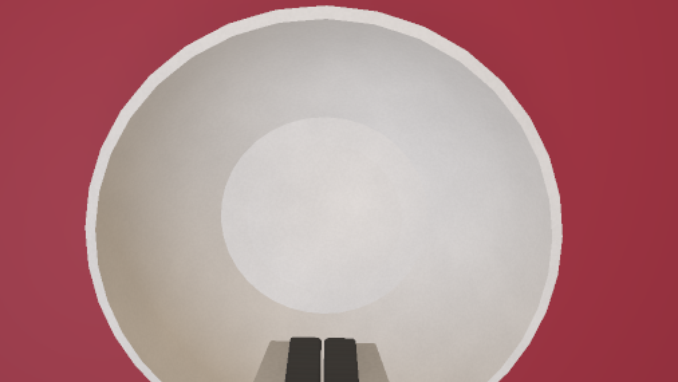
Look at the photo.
<question>How far sideways must you move the gripper to be aligned with pixel (110, 32), in m?</question>
<answer>left 0.068 metres</answer>
<question>How far sideways must you move the gripper to be aligned with pixel (480, 349), in m?</question>
<answer>right 0.047 metres</answer>
<question>I need to know whether the bowl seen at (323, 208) is less than 0.1 metres from the hand's fingertips. (yes/no)</question>
<answer>yes</answer>
<question>How far is it, along the gripper's heading, from the fingertips to pixel (110, 32), in m?</question>
<answer>0.064 metres</answer>
